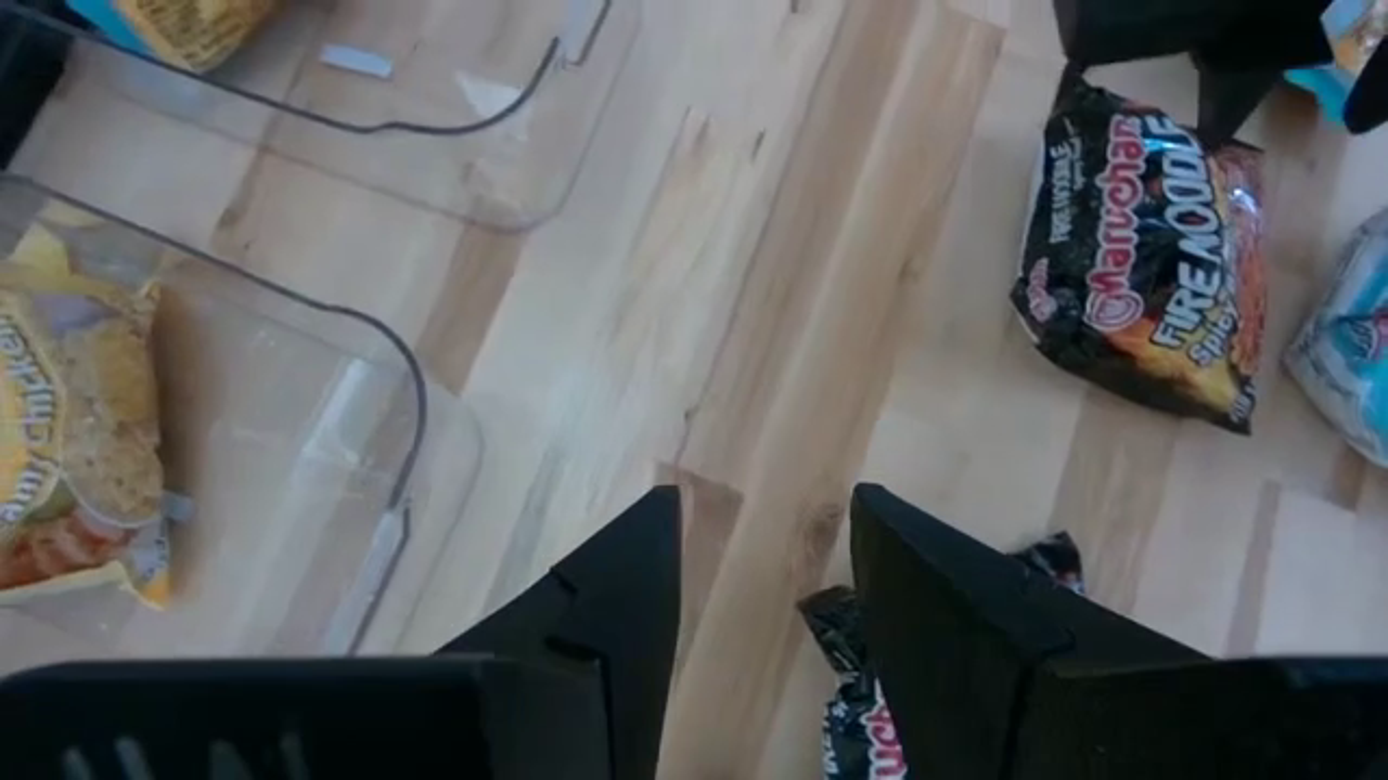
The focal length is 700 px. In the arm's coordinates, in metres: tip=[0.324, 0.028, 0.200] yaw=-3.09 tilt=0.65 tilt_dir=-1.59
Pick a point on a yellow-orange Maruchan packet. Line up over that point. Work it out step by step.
Yellow-orange Maruchan packet: pixel (83, 529)
Spot straight below the gripper: (701, 578)
Offset right in the picture: about -0.223 m
Offset up in the picture: about 0.014 m
Picture right, in the arm's axes = (cos(yaw), sin(yaw)) = (cos(-3.09), sin(-3.09)) = (-0.999, -0.052)
Picture up, in the arm's axes = (-sin(yaw), cos(yaw)) = (0.052, -0.999)
Move = offset right * picture right + offset up * picture up = -0.223 * (-0.999, -0.052) + 0.014 * (0.052, -0.999) = (0.224, -0.002) m
New position = tip + move = (0.324, 0.028) + (0.224, -0.002) = (0.548, 0.026) m
Length of the move = sqrt(0.224^2 + (-0.002)^2) = 0.224 m
Lined up before the move (within 0.02 m)? 0.224 >= 0.02, so no
